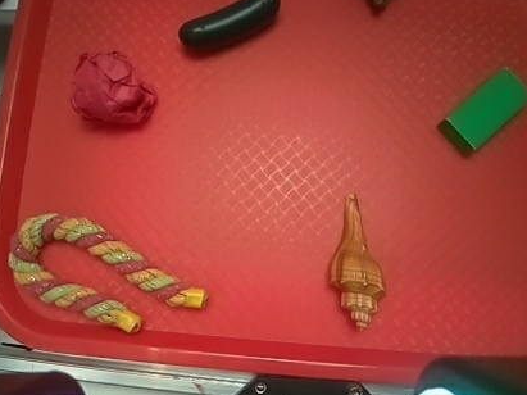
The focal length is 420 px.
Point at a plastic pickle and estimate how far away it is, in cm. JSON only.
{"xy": [230, 18], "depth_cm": 27.7}
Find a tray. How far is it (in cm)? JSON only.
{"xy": [275, 304], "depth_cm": 27.9}
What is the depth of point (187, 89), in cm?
29.5
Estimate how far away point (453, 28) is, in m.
0.293
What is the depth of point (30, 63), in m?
0.295
